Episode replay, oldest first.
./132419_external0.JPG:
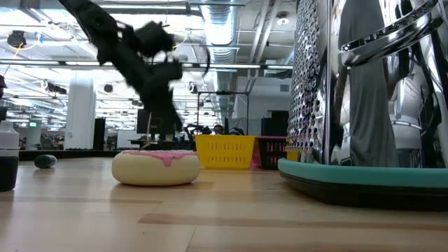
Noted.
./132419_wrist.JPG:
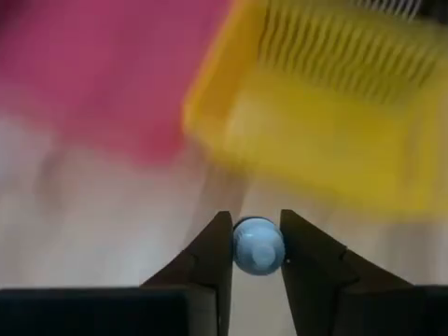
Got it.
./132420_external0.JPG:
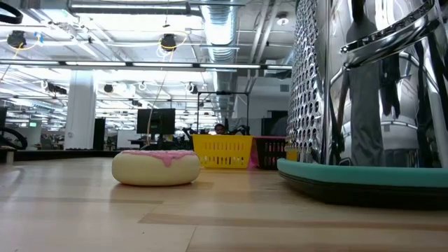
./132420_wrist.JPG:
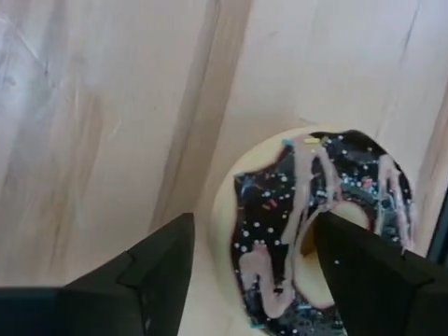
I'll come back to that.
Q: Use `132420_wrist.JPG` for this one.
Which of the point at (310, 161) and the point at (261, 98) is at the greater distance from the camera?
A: point at (261, 98)
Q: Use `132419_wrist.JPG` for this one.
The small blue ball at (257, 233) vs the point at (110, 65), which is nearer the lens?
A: small blue ball at (257, 233)
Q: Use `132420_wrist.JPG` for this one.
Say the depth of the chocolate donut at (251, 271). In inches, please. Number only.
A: 3.6
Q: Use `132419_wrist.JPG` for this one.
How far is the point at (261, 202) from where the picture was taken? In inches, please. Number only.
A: 8.0
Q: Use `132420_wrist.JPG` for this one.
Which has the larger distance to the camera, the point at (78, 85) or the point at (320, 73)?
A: point at (320, 73)
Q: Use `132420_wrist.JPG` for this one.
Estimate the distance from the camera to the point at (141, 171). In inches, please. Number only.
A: 4.2
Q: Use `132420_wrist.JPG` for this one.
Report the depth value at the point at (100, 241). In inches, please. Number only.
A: 4.2
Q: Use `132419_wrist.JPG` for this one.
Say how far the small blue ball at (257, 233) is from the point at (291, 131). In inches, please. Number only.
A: 5.8
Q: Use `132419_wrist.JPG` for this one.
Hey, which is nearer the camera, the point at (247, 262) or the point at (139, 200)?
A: point at (247, 262)
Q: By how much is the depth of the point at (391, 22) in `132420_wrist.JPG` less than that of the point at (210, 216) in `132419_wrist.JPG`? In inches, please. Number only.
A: 2.7
